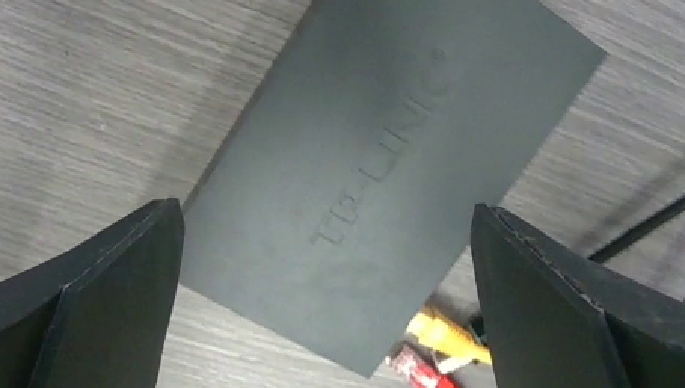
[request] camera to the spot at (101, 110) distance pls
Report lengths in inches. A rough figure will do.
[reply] 10 inches
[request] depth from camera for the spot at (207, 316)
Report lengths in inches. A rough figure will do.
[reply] 11 inches
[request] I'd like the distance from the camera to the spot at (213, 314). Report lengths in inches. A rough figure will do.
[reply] 11 inches
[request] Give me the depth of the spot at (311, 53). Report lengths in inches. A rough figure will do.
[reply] 9 inches
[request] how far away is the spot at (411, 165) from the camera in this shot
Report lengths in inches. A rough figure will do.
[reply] 9 inches
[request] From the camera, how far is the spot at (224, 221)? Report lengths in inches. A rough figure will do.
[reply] 9 inches
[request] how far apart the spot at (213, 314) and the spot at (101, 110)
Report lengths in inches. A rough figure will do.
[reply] 4 inches
